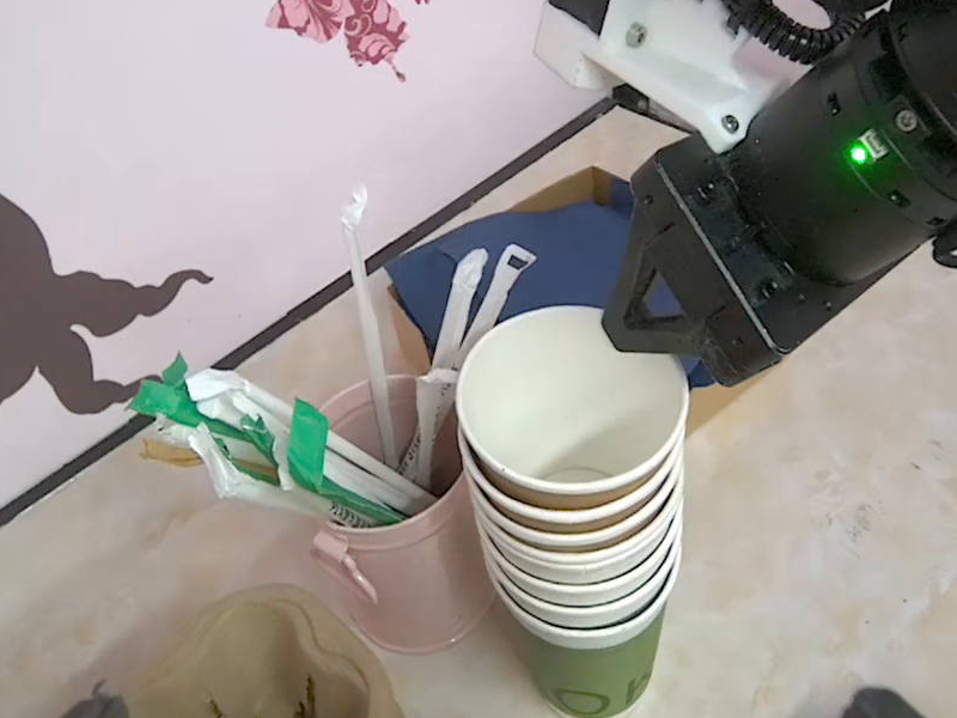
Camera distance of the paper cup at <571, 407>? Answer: In this image, the depth of the paper cup at <571, 407> is roughly 33 cm.
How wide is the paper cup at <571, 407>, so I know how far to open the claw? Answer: To fit around the paper cup at <571, 407>, the fingers should spread 9 cm.
